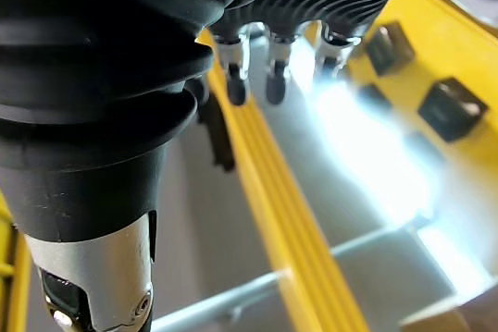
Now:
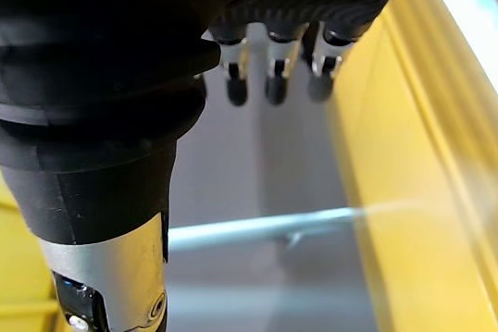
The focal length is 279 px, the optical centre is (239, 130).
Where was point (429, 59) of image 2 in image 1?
[271, 178]
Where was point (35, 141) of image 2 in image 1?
on the gripper
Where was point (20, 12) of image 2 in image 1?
on the gripper
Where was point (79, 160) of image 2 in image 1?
on the gripper
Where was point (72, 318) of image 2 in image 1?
on the gripper
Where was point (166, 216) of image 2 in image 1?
on the gripper
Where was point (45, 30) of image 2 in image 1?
on the gripper
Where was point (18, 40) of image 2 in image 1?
on the gripper
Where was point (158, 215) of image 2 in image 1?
on the gripper
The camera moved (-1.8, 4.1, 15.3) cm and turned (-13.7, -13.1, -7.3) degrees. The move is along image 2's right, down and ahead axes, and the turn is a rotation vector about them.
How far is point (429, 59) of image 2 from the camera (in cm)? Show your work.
Same point in image 1: (271, 178)
Lens distortion: small
Corrected for the turn = (271, 178) rotated by (13.7, 13.1, 7.3) degrees = (335, 119)
Parallax in x = 335 - 429 = -94 px
Pixels from centre = 335 - 239 = 96 px
Depth = (focal length · move right - pixels from centre · move ahead) / parallax = (279 · (-1.8) - 96 · 15.3) / (-94) = (-502.2 - 1468.8) / (-94) = -1971 / (-94) = 21.0 cm
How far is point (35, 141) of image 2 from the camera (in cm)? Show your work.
Same point in image 1: it moves with the camera, so can't triangulate
Depth ≈ 5.0 cm
